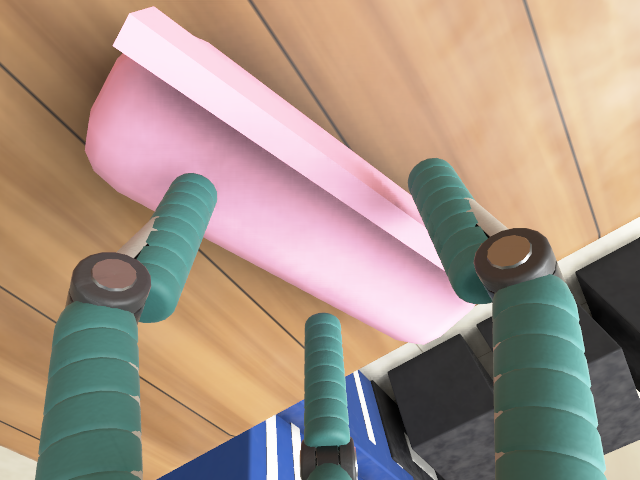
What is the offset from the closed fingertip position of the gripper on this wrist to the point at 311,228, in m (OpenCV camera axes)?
(-0.002, -0.009, 0.023)

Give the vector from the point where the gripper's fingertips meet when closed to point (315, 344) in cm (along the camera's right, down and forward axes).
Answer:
(-0.1, 3.2, 1.6)

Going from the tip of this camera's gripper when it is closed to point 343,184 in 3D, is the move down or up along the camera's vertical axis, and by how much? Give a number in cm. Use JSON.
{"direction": "up", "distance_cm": 2.1}

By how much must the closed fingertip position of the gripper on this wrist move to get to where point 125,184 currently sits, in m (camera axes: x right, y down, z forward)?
(-0.063, -0.023, 0.008)

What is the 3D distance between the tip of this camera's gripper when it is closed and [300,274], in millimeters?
37

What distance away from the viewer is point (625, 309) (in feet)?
3.926

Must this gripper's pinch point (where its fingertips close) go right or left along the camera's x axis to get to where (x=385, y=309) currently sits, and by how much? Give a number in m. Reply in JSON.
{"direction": "right", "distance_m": 0.029}

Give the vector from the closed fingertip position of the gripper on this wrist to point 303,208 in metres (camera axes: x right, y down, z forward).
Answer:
(-0.005, -0.016, 0.018)

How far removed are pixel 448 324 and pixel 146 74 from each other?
0.514ft

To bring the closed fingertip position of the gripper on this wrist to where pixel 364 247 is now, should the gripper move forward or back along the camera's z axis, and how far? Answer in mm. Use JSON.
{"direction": "forward", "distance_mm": 30}

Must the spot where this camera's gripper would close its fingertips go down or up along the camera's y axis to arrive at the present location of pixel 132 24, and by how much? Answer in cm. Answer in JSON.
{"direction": "up", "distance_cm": 5.2}

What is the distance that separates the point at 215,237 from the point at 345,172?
6.3 centimetres

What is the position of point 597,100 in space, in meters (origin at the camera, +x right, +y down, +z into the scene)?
(0.129, -0.065, 0.193)

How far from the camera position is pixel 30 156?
175 millimetres

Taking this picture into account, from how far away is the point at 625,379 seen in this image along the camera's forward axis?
121.3 centimetres

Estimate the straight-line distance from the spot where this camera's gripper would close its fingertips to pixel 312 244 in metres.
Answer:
0.027

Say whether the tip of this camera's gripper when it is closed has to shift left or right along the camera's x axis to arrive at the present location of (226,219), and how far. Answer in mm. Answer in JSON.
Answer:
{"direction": "left", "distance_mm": 32}

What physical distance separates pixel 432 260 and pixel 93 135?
4.58 inches

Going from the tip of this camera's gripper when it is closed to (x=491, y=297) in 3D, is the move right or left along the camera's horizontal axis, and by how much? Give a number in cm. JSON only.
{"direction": "right", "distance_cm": 3.5}

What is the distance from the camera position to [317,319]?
0.154 meters
